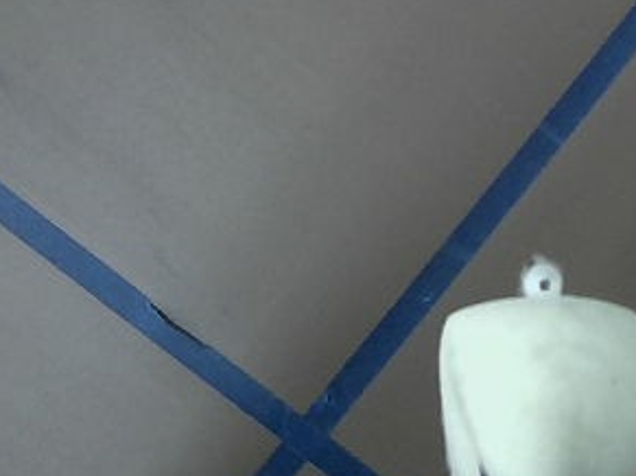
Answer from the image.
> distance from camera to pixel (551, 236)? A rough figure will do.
Roughly 31 centimetres.
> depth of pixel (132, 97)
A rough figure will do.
Roughly 32 centimetres.
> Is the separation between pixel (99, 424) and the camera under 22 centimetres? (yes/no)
No.
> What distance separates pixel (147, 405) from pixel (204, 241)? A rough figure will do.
Roughly 5 centimetres.
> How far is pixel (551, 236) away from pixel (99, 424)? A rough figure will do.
Roughly 15 centimetres.
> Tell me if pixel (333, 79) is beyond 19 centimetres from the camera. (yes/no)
Yes.
